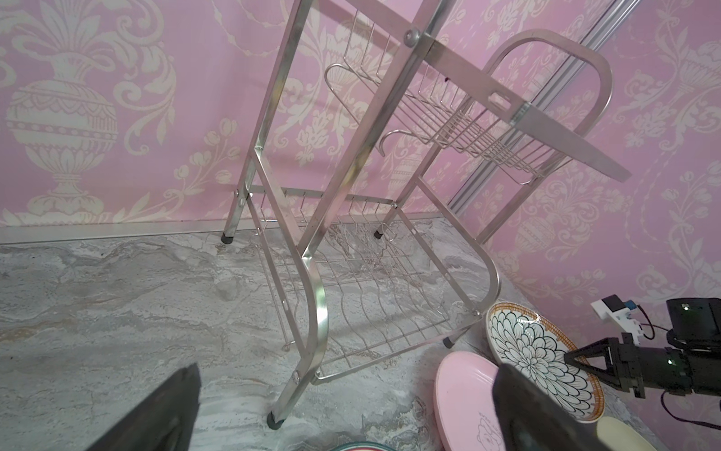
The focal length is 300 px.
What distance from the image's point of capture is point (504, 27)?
20.96 inches

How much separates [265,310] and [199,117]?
235 mm

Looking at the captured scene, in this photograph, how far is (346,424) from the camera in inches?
13.53

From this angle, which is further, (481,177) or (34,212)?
(481,177)

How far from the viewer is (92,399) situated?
24.6cm

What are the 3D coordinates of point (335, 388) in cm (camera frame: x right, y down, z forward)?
(-3.1, 17.7, 36.5)

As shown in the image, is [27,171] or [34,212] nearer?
[27,171]

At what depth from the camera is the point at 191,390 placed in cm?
8.9

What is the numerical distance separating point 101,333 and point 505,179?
903 mm

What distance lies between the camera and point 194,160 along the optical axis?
1.242 ft

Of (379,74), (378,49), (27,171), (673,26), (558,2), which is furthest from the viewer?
(673,26)

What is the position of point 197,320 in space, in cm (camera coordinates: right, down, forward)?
(-18.1, 9.7, 33.3)

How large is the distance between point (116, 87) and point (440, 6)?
30.9cm

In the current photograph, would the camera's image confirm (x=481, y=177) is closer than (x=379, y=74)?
No

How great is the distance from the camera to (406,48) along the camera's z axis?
175 mm

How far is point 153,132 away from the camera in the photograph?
32.9 cm

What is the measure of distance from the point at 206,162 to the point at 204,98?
0.277ft

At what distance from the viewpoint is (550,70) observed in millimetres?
728

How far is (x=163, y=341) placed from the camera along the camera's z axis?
301 millimetres

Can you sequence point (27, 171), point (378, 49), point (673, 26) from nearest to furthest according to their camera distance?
1. point (27, 171)
2. point (378, 49)
3. point (673, 26)

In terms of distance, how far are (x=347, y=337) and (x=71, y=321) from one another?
0.30 metres

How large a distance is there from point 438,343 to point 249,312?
1.007 ft

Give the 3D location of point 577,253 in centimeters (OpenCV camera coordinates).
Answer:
(52.4, 6.0, 76.7)
